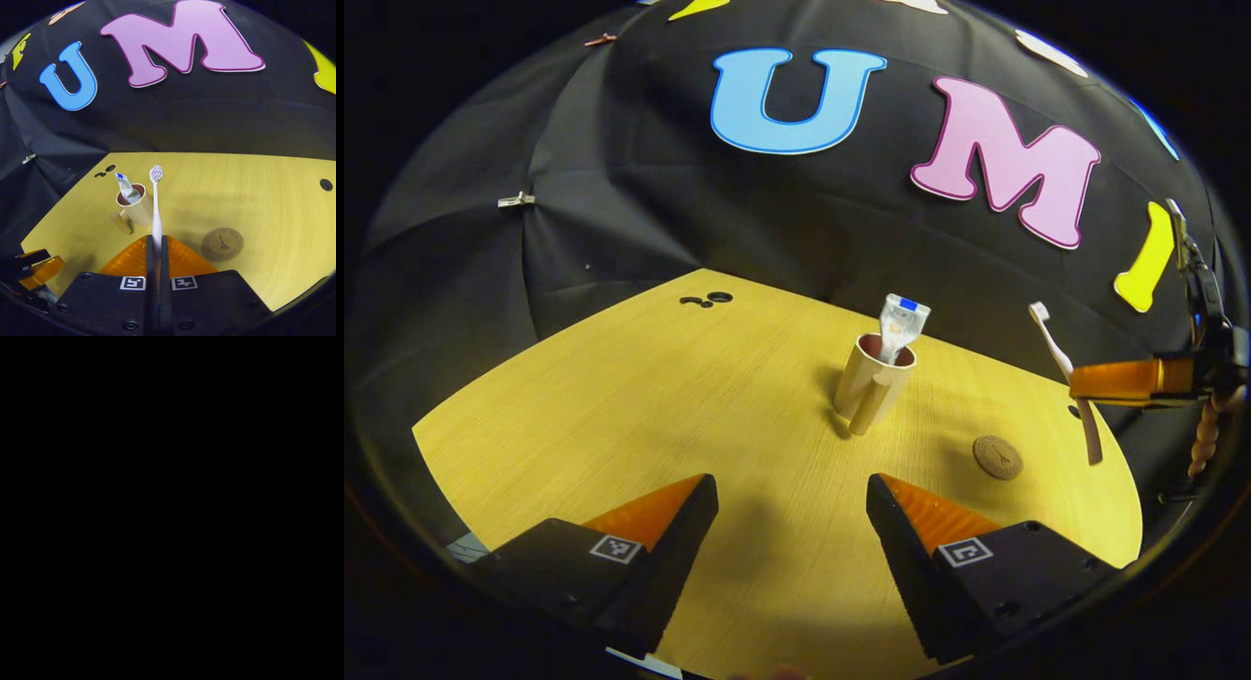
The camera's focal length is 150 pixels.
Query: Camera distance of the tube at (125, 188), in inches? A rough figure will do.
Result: 11
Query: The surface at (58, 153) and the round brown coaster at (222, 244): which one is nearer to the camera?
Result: round brown coaster at (222, 244)
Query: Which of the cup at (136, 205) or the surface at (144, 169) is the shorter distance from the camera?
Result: cup at (136, 205)
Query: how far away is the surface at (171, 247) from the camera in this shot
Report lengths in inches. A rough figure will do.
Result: 4
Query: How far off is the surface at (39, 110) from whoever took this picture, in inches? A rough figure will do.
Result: 21
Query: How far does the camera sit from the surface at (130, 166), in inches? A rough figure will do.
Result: 23
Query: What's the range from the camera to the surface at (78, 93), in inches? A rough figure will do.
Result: 16
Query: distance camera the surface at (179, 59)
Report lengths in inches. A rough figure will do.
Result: 11
